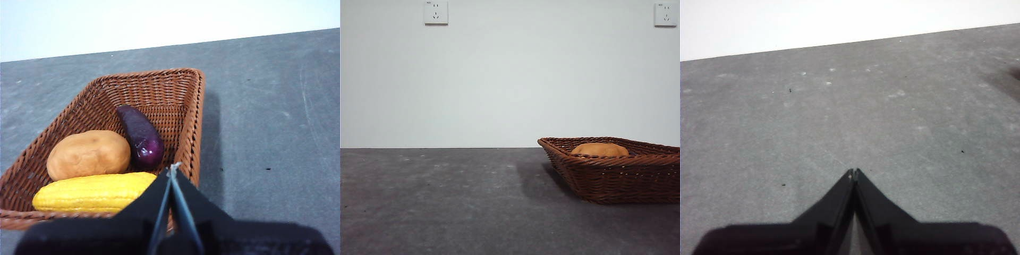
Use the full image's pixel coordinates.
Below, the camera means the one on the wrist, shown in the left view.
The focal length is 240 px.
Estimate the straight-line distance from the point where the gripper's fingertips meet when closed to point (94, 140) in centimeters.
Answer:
14.5

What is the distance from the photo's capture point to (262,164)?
0.944ft

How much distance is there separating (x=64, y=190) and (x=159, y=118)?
7.39 inches

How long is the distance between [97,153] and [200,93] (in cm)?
16.0

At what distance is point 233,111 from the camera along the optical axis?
0.388 m

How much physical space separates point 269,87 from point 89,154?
33.7 centimetres

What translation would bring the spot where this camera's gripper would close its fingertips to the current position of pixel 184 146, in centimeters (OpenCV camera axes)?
(1.1, -0.5, 11.1)

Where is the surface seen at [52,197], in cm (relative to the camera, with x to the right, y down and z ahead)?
(-11.3, 6.6, 22.4)

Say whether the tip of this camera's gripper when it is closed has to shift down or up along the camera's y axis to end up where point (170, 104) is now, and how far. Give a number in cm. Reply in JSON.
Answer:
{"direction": "up", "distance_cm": 6.4}

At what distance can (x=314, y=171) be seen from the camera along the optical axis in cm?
26.8

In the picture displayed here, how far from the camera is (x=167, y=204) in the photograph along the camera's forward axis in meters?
0.105

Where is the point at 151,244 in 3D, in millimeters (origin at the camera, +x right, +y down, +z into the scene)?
(-7, 35, 71)

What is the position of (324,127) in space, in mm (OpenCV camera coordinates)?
(201, 1, 324)

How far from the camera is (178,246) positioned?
0.071 m

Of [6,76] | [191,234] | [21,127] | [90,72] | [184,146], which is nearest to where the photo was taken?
[191,234]

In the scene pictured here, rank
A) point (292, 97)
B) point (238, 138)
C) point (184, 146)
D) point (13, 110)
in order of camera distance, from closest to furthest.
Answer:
point (184, 146) < point (238, 138) < point (292, 97) < point (13, 110)

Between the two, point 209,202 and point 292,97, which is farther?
point 292,97

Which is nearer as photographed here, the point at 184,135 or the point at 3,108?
the point at 184,135

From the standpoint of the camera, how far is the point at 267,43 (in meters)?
0.619

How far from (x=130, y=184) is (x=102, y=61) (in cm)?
55.9

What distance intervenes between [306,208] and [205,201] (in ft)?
0.627

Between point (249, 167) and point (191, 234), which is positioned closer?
point (191, 234)

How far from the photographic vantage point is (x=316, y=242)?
53 mm

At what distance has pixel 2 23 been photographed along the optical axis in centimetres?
73.7

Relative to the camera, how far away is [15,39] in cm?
76.3

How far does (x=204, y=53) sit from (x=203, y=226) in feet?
1.997

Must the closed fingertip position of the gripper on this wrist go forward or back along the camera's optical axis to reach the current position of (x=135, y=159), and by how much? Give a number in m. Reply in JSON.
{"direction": "forward", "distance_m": 0.136}
